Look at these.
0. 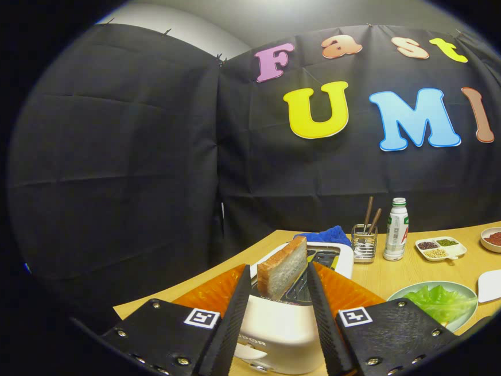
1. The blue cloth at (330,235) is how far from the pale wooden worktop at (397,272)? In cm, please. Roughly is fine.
around 24cm
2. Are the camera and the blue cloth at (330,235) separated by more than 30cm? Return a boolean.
true
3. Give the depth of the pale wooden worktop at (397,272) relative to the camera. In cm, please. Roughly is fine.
around 32cm
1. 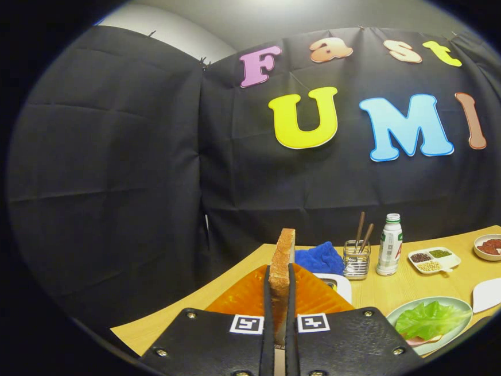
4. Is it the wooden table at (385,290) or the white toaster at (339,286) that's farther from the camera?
the wooden table
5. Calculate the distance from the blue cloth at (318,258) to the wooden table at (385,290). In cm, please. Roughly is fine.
around 22cm
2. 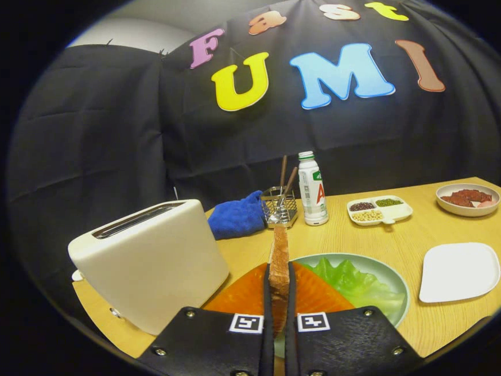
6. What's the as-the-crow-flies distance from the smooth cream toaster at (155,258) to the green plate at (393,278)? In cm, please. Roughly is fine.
around 30cm
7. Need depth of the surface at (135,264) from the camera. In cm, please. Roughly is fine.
around 16cm
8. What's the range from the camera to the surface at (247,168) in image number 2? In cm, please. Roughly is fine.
around 78cm
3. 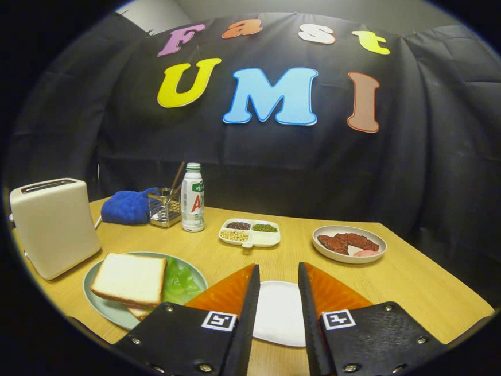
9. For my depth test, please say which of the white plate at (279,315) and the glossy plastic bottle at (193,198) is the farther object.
the glossy plastic bottle
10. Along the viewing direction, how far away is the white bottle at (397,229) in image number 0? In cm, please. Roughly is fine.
around 36cm
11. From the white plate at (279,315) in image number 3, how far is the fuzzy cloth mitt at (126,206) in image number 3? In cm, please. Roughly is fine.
around 51cm
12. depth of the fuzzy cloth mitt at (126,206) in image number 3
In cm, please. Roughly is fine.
around 48cm
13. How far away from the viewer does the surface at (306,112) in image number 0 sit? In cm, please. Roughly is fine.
around 74cm
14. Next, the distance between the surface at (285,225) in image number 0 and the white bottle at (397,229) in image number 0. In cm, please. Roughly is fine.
around 53cm
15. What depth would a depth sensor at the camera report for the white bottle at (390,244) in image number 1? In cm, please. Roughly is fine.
around 35cm
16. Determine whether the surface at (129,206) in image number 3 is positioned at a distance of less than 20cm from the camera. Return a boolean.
false
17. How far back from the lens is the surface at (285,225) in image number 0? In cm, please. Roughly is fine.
around 84cm
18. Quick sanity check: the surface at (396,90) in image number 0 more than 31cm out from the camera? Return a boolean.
true
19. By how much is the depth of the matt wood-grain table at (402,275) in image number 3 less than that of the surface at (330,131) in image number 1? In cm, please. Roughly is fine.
39cm
